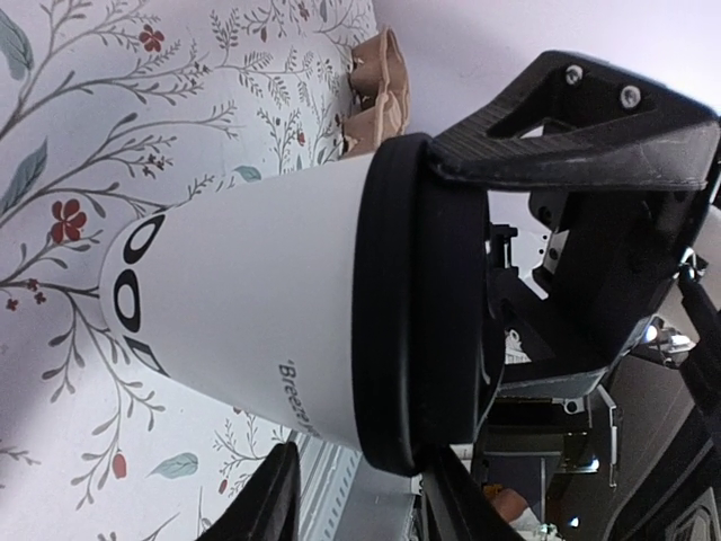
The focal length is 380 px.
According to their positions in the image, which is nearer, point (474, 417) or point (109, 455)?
point (474, 417)

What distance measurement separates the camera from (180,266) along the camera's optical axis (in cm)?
9.8

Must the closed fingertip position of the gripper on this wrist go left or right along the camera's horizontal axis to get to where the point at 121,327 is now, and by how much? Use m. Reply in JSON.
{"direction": "left", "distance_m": 0.080}

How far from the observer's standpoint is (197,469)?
15.3 centimetres

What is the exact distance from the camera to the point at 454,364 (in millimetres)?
74

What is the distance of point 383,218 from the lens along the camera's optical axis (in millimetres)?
77

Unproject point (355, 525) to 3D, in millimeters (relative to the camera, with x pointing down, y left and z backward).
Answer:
(272, 2, -338)

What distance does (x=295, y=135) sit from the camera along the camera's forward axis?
10.14 inches

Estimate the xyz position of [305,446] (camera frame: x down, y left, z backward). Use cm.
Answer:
(13.2, 3.7, -25.6)

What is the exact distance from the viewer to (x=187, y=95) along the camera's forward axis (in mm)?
156

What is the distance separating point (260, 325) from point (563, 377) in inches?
4.24

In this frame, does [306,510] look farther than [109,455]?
Yes

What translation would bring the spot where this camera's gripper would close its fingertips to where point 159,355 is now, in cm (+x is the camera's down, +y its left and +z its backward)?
(-2.3, 6.2, -1.4)

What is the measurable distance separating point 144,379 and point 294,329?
0.303ft

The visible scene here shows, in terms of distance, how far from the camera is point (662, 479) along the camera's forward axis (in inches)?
85.83

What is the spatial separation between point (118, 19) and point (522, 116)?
0.154 m

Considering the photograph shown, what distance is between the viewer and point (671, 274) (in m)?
0.100

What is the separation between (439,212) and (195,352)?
0.073 m

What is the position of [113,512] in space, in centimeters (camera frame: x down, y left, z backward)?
(9.4, 9.3, -10.5)

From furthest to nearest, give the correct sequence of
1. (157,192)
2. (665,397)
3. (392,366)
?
(665,397), (157,192), (392,366)

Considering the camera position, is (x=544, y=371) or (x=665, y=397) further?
(x=665, y=397)

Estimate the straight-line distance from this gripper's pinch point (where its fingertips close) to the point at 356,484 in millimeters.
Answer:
302

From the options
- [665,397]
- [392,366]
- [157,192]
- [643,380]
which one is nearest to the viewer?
[392,366]

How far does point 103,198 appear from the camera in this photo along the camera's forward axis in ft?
0.384

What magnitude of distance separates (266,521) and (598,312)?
5.32 inches

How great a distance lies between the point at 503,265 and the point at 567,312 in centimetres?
28.0

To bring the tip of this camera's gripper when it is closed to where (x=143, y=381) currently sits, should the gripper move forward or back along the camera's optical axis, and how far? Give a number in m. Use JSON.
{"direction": "forward", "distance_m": 0.038}
